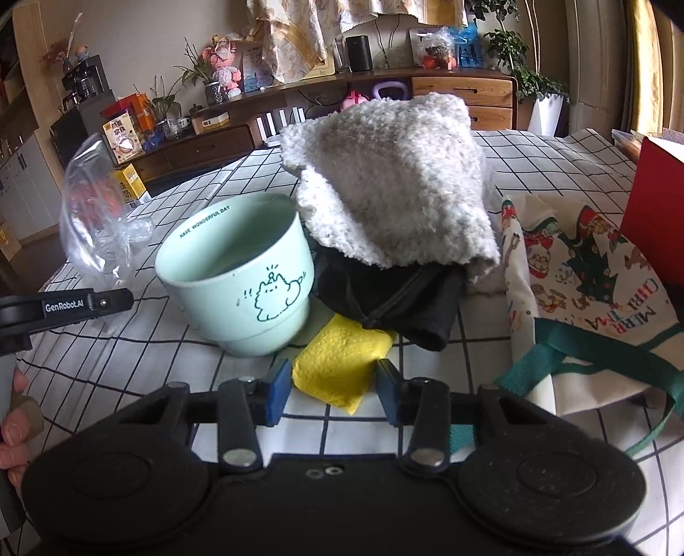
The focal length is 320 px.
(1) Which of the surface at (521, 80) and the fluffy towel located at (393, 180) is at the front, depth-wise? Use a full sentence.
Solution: In this photo, of the surface at (521, 80) and the fluffy towel located at (393, 180), the one closer to the camera is the fluffy towel located at (393, 180).
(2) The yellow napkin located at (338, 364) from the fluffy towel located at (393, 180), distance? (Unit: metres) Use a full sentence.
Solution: Between the yellow napkin located at (338, 364) and the fluffy towel located at (393, 180), the distance is 0.10 m.
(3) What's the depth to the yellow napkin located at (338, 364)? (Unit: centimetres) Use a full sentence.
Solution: The yellow napkin located at (338, 364) appears at a camera distance of 16 cm.
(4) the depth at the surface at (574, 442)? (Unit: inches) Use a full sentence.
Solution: The distance between the lens and the surface at (574, 442) is 2 in.
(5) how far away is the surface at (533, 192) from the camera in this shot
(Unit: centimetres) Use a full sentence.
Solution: The distance between the lens and the surface at (533, 192) is 27 cm.
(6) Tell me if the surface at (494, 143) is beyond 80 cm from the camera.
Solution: No.
